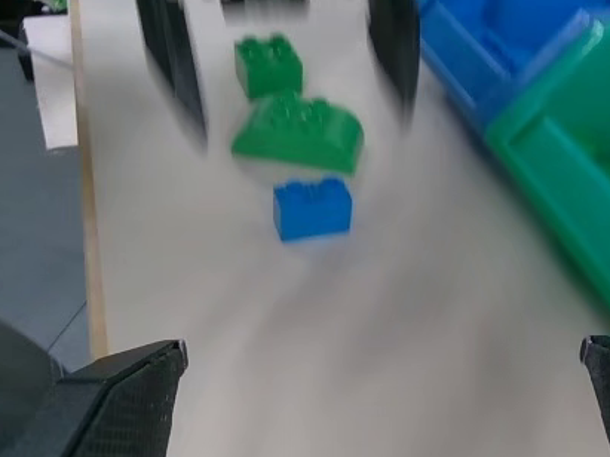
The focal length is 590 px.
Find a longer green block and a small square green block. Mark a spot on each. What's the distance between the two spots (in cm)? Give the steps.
Longer green block: at (297, 132), depth ≈ 28.0 cm
Small square green block: at (267, 64), depth ≈ 30.8 cm
Difference across the image ≈ 4.9 cm
Depth difference = 30.8 − 28.0 = 2.8 cm
Total distance = √(difference across the image² + depth difference²) = √(4.9² + 2.8²) = 5.6 cm
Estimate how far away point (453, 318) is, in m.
0.238
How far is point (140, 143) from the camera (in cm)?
29.8
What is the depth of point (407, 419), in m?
0.208
